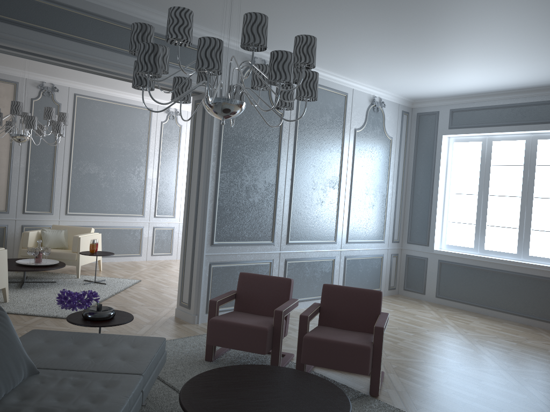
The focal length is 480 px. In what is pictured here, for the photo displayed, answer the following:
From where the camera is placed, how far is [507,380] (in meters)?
3.63

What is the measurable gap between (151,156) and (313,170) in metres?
3.65

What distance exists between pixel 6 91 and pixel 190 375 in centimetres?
529

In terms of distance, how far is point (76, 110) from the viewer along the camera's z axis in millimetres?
7203

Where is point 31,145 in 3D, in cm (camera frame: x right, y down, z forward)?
(-348, -75, 681)

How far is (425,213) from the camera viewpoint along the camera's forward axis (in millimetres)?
6534

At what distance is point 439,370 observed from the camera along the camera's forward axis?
3721 millimetres

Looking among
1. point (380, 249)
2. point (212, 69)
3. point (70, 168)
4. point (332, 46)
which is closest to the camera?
point (212, 69)

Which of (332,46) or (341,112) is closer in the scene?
(332,46)

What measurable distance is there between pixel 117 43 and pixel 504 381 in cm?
401

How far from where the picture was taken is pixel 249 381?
262 cm

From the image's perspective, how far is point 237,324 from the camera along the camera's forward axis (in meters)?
3.33

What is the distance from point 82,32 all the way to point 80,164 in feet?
13.1

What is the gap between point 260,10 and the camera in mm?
3818

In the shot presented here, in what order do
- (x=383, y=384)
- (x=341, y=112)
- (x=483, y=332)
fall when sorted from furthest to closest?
(x=341, y=112)
(x=483, y=332)
(x=383, y=384)

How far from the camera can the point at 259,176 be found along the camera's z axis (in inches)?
194

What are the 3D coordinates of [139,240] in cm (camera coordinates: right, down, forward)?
(-227, 72, 801)

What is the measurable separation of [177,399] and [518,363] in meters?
2.92

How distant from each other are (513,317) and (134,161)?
235 inches

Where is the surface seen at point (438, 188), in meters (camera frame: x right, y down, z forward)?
(2.20, -0.12, 6.41)

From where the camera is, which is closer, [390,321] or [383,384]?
[383,384]

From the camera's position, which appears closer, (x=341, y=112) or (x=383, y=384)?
(x=383, y=384)

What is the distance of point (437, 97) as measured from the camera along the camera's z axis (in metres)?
6.35
